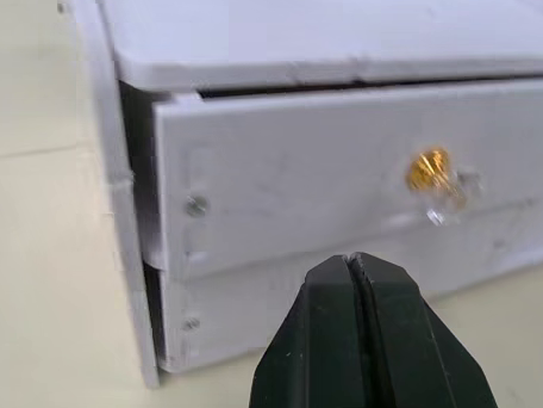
What distance is there between the surface at 288,339 and the surface at 344,87? They're about 72 millimetres apart.
Next, the distance between the surface at 300,53 and the surface at 486,136. Just about 63 millimetres.
the depth at the surface at 344,87? It's roughly 117 millimetres from the lens.
How far off is the surface at 486,136 from whoever took this picture? Looks like 136 millimetres.
How distant is the surface at 237,230 from the surface at 289,175? About 20 millimetres, straight-line.
Please report the distance between the lens and the surface at 237,230. Looks like 121 millimetres.
